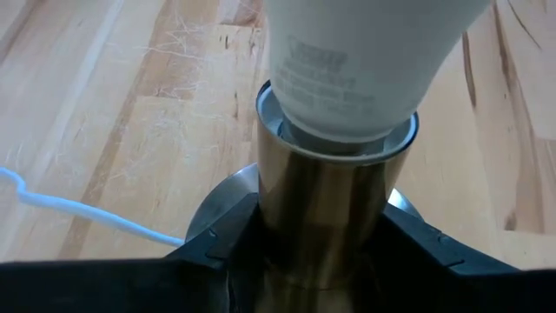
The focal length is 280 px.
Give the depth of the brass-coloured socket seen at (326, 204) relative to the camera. 69 mm
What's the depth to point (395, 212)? 86 mm
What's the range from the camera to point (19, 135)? 204 mm
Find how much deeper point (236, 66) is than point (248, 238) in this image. 154 mm
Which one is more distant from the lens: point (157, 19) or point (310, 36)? point (157, 19)
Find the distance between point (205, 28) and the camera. 248 mm
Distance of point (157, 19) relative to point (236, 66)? 92 mm
